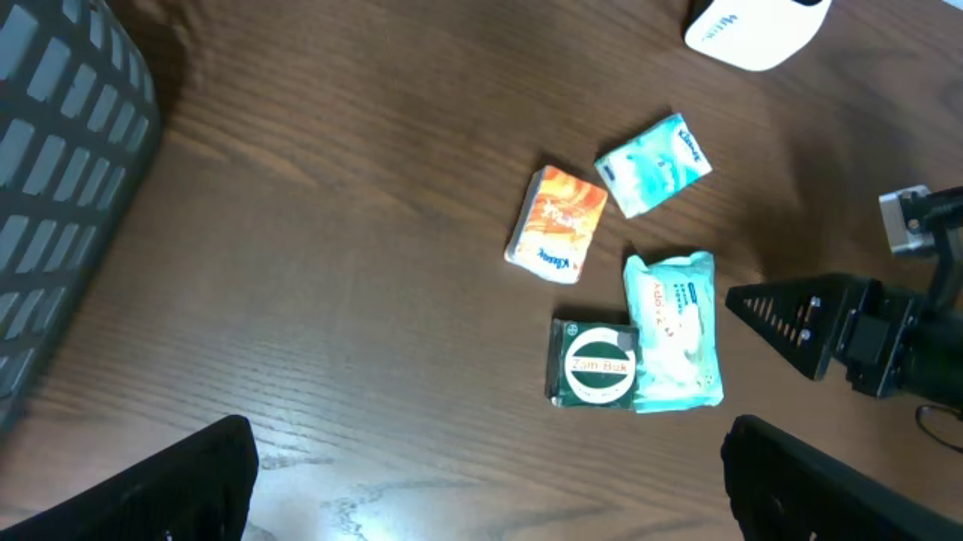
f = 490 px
Q1. If this image were projected onto a see-through screen, is the small teal pack at (656, 164) on the right or left for viewers behind the screen?
A1. Left

Q2. If the camera had to dodge the small teal pack at (656, 164), which way should it dodge, left or right?
A2. Left

